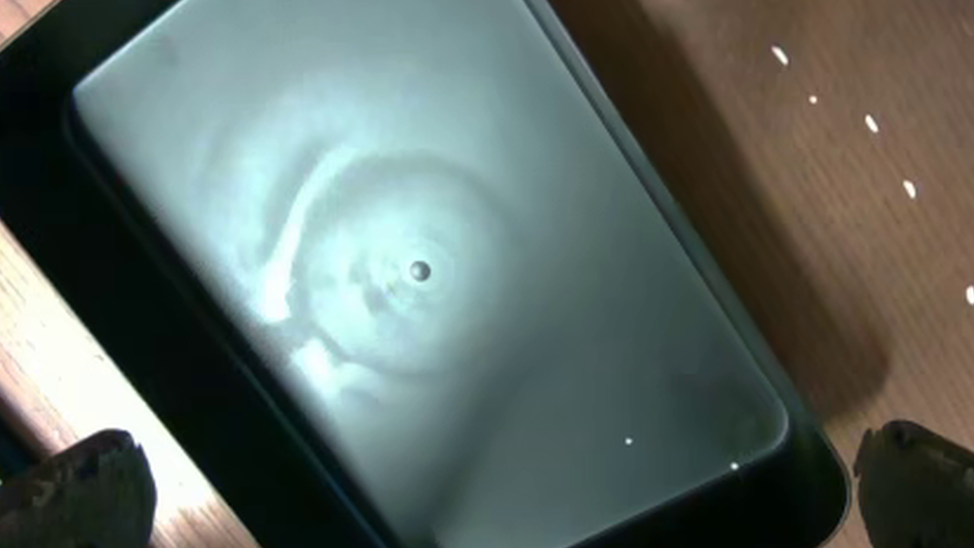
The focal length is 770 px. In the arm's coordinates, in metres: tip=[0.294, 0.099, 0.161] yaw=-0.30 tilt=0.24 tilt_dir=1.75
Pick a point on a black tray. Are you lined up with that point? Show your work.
Black tray: at (307, 163)
Spot straight below the gripper: (552, 177)
Offset right in the image ~ -0.086 m
Offset up in the image ~ 0.002 m
Image right, in the arm's axes = (cos(yaw), sin(yaw)) = (cos(-0.30), sin(-0.30)) = (0.955, -0.296)
Image up, in the arm's axes = (-sin(yaw), cos(yaw)) = (0.296, 0.955)
Move = offset right * image right + offset up * image up = -0.086 * (0.955, -0.296) + 0.002 * (0.296, 0.955) = (-0.082, 0.027) m
Goal = tip + move = (0.294, 0.099) + (-0.082, 0.027) = (0.212, 0.126) m
Length of the move = sqrt((-0.082)**2 + 0.027**2) = 0.086 m
Lined up (within 0.02 m)? 0.086 >= 0.02, so no
